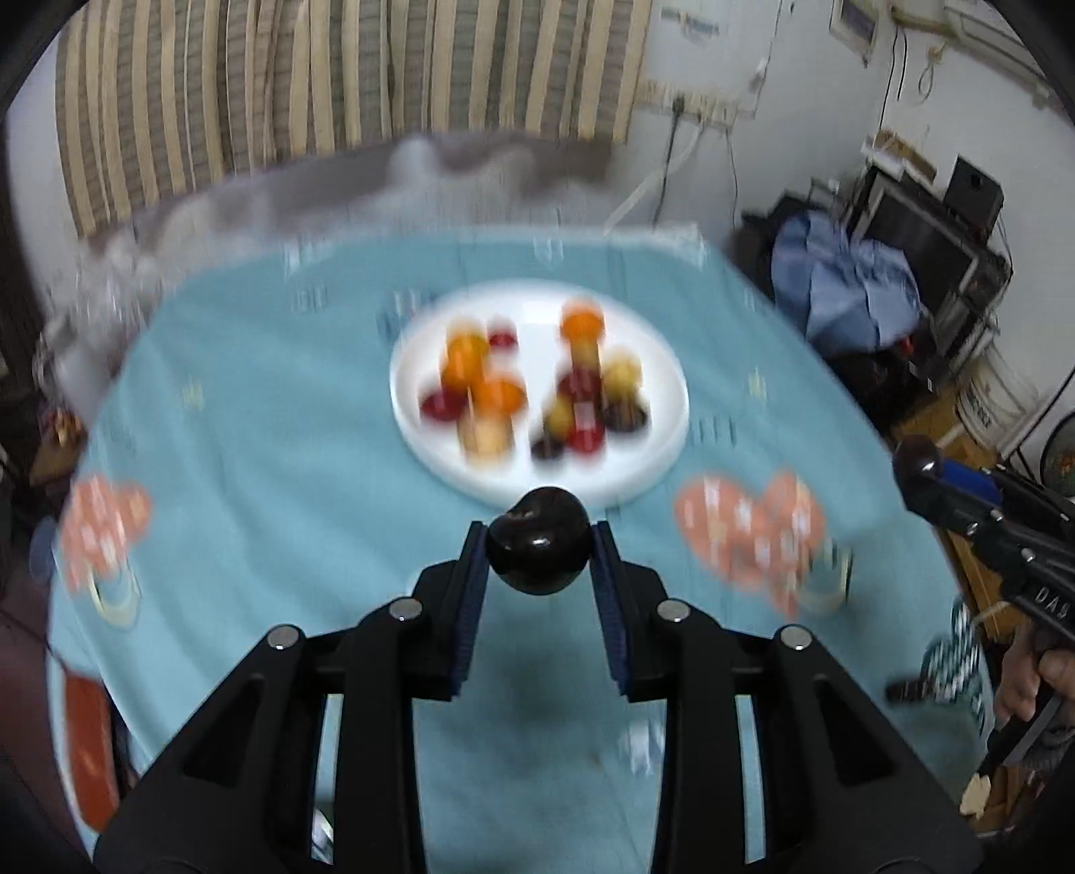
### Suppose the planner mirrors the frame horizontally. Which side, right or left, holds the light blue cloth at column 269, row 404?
right

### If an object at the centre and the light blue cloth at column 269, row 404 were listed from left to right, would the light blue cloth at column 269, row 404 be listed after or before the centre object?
before

